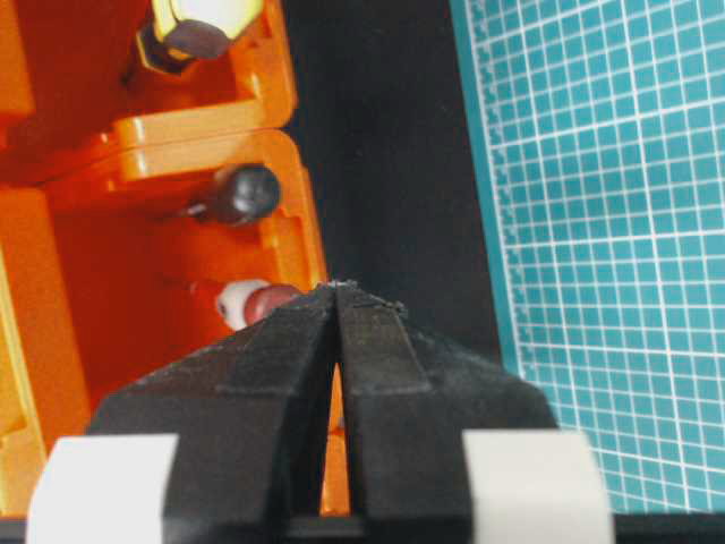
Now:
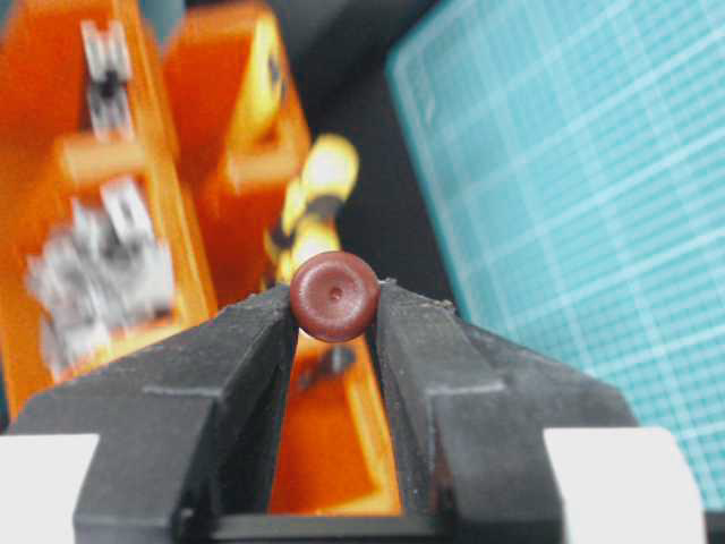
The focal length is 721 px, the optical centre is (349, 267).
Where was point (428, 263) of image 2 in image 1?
[427, 42]
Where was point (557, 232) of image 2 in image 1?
[646, 23]
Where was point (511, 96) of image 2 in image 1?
out of view
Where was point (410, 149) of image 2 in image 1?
out of view
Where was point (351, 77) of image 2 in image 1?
out of view
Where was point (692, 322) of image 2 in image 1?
out of view
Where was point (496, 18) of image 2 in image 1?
out of view
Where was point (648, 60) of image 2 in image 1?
out of view
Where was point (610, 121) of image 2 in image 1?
out of view
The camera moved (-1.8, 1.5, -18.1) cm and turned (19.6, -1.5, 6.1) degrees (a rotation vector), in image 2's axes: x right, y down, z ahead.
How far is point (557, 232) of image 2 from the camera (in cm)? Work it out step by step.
Match in image 1: (646, 23)
Lens distortion: small
With the camera's turn undone = (646, 23) rotated by (-19.6, 1.5, -6.1) degrees = (636, 248)
Shift in x = 636 − 557 = 79 px
Pixels from centre = 636 − 349 = 287 px
Depth = (focal length × move right − pixels from centre × move ahead) ÷ shift = (721 × (-1.8) − 287 × (-18.1)) ÷ 79 = (-1297.8 − (-5194.7)) ÷ 79 = 3896.9 ÷ 79 = 49.3 cm
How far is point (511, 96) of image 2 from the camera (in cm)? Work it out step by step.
Match in image 1: out of view, so can't triangulate
Depth by eye ≈ 51.5 cm
